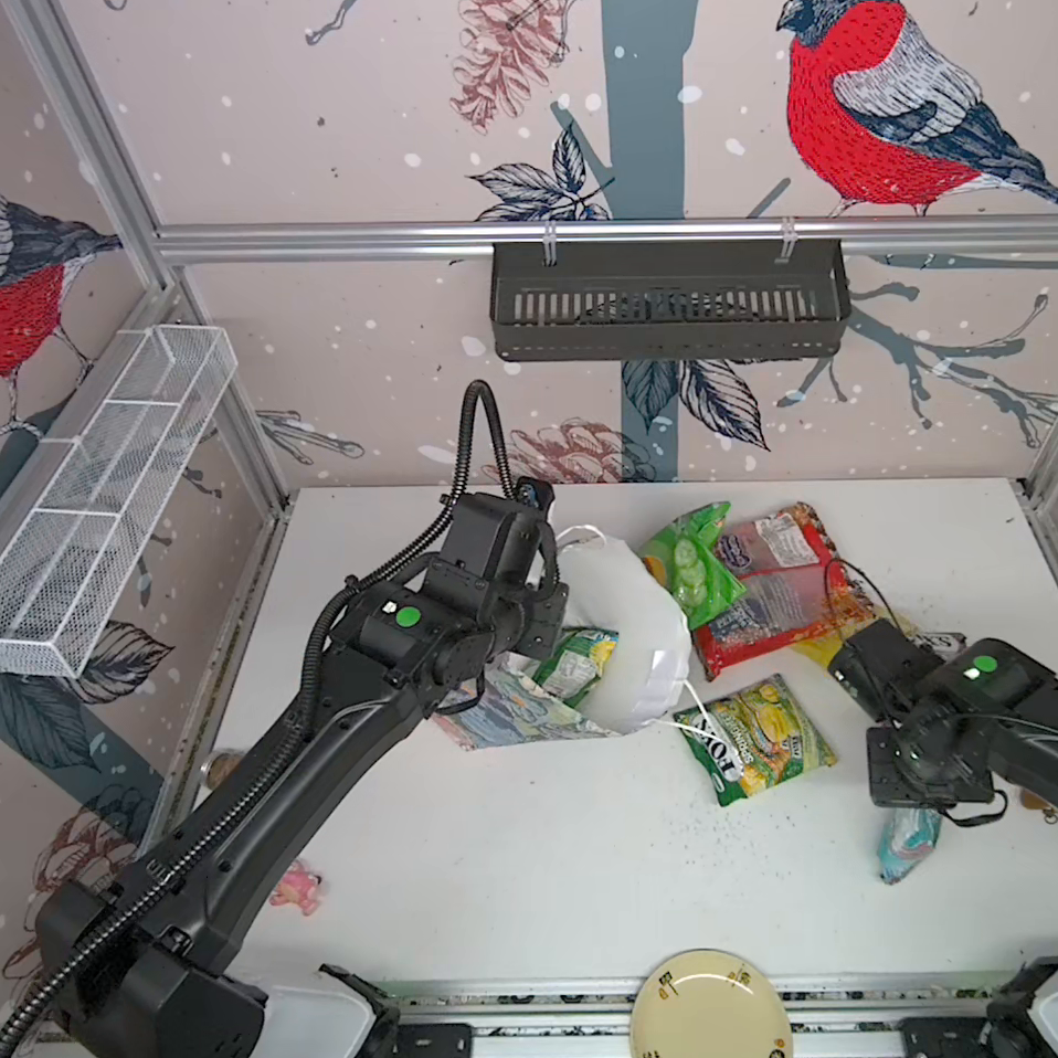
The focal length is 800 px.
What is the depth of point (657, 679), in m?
0.88
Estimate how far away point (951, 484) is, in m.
1.24
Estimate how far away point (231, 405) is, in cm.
112.0
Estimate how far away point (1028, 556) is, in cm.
117.1
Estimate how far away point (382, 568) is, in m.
0.57
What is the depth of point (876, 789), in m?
0.71
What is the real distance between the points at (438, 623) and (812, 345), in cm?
61.2
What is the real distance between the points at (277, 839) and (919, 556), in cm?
91.1
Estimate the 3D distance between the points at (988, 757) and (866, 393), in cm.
72.6
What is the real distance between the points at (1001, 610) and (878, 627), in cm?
54.2
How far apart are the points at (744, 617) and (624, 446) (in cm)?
36.2
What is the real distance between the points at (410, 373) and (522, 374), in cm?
15.7
